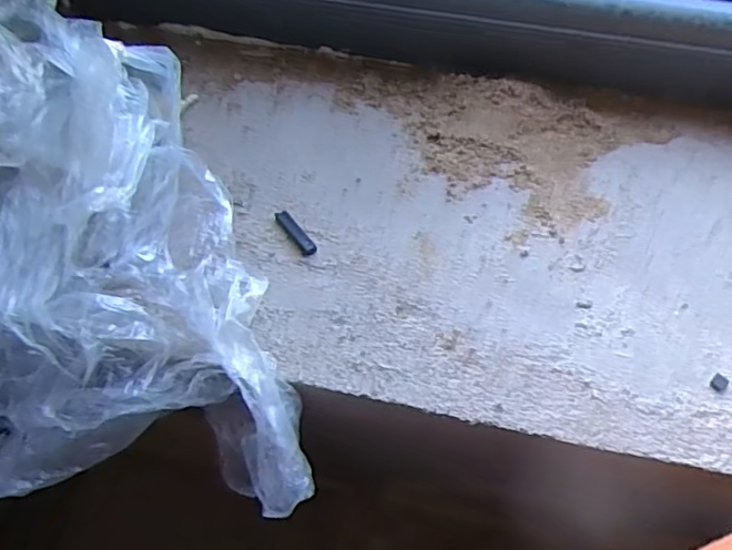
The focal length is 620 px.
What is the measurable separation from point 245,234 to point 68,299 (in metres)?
0.10

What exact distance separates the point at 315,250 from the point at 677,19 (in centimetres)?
24.8

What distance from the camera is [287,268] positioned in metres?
0.37

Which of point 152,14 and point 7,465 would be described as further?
point 152,14

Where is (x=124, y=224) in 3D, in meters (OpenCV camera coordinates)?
(-0.139, -0.029, 0.358)

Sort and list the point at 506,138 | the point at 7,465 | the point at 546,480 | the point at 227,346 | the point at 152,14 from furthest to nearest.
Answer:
the point at 546,480, the point at 152,14, the point at 506,138, the point at 7,465, the point at 227,346

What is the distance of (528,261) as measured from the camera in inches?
14.40

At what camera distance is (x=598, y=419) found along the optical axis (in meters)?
0.33

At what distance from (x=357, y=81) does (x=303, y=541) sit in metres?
1.79

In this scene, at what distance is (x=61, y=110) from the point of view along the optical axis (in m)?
0.35

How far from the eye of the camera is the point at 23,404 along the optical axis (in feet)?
1.06

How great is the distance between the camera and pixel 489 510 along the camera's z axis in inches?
75.84

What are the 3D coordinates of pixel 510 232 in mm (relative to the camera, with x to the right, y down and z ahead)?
(87, -26, 372)

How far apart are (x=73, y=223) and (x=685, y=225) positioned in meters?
0.35

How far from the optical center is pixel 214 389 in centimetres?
34.3

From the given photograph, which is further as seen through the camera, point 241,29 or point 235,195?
point 241,29

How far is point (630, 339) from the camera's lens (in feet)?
1.14

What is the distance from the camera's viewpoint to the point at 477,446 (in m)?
1.97

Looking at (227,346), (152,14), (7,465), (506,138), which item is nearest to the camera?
(227,346)

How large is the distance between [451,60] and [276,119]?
0.396ft

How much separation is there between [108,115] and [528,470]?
1.88 m

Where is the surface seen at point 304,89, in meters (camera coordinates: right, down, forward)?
(-0.042, -0.126, 0.419)

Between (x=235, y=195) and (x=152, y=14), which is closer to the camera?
(x=235, y=195)
